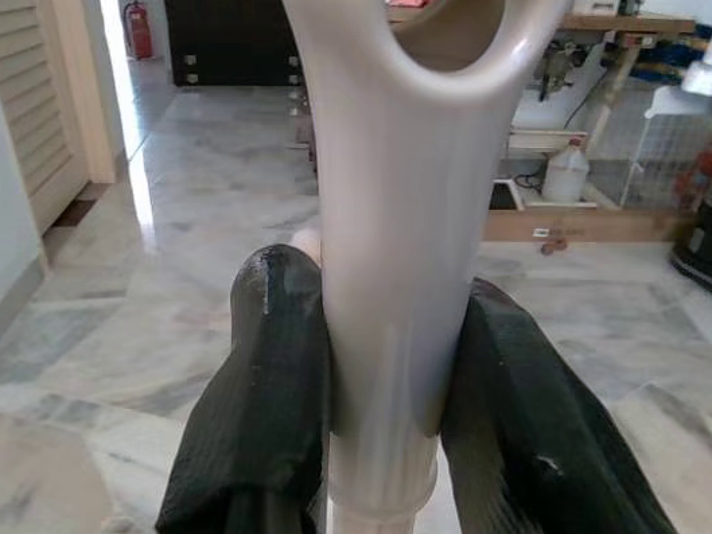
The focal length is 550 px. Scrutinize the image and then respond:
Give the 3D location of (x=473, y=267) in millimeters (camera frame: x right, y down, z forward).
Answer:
(16, 0, 75)

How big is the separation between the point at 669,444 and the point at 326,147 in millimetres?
1294

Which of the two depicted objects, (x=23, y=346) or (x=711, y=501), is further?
(x=23, y=346)

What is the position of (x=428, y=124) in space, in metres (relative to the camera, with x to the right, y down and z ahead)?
(0.008, -0.015, 0.059)

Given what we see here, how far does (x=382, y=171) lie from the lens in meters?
0.061

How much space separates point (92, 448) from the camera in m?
1.030

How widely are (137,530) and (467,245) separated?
1.015 meters

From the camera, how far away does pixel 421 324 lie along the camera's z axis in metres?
0.073

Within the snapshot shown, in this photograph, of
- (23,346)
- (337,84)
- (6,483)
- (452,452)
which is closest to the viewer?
(337,84)

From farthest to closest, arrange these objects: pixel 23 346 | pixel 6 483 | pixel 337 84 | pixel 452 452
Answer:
1. pixel 23 346
2. pixel 6 483
3. pixel 452 452
4. pixel 337 84

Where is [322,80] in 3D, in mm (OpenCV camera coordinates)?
(-4, -20, 59)

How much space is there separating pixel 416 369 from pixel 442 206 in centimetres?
2.6

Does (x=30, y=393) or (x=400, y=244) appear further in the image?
(x=30, y=393)

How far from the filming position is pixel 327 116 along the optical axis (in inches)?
2.41

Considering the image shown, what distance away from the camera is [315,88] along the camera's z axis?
60mm

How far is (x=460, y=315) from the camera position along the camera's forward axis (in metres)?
0.077

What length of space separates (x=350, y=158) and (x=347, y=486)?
64 mm

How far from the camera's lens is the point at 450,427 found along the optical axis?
0.087m

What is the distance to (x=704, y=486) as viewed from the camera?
3.423 ft

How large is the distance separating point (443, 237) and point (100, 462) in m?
1.120

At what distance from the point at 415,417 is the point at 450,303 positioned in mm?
22

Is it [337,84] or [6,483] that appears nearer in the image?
[337,84]

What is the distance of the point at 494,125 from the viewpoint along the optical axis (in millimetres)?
63
